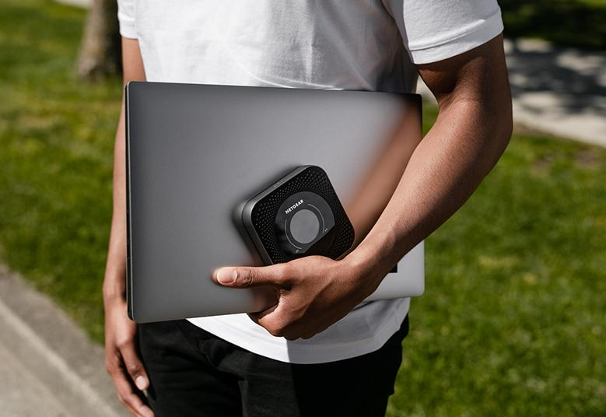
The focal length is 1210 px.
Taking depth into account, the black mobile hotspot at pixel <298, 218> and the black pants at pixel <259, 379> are 0.26 metres apart.
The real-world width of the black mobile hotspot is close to 0.10 metres.
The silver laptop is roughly 0.35 metres across.
